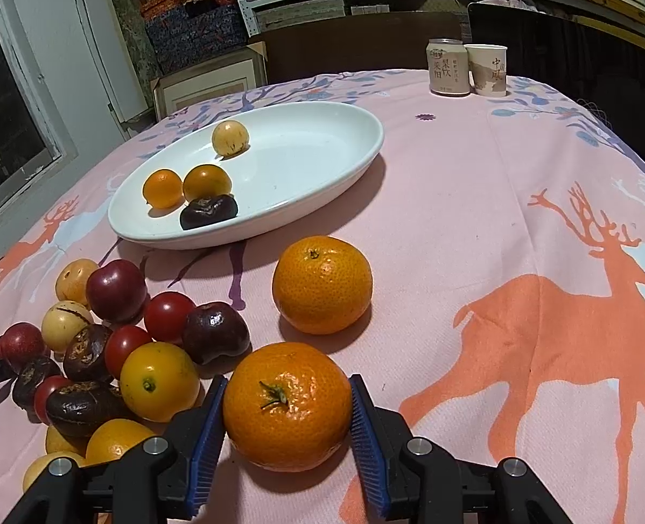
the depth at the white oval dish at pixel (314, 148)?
about 32 centimeters

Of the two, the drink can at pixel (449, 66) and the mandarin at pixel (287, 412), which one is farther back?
the drink can

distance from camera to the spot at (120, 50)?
about 121 centimeters

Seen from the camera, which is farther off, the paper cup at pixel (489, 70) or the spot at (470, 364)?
the paper cup at pixel (489, 70)

